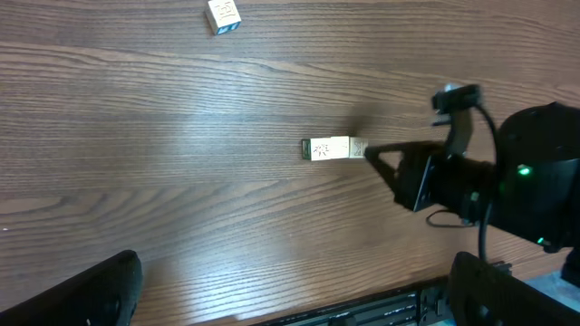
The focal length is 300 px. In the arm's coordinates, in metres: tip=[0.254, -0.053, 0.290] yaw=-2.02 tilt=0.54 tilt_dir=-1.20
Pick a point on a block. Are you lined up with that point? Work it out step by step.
Block: pixel (222, 14)
Where the gripper would land: (201, 173)
Offset right in the image ~ 0.021 m
Offset up in the image ~ 0.187 m
Image right, in the arm's axes = (cos(yaw), sin(yaw)) = (cos(-2.02), sin(-2.02)) = (-0.434, -0.901)
Image up, in the arm's axes = (-sin(yaw), cos(yaw)) = (0.901, -0.434)
Move = offset right * image right + offset up * image up = 0.021 * (-0.434, -0.901) + 0.187 * (0.901, -0.434) = (0.159, -0.100) m
Target = tip + move = (0.254, -0.053) + (0.159, -0.100) = (0.413, -0.153) m
Length of the move = sqrt(0.159**2 + (-0.100)**2) = 0.188 m
Lined up (within 0.02 m)? 0.188 >= 0.02, so no
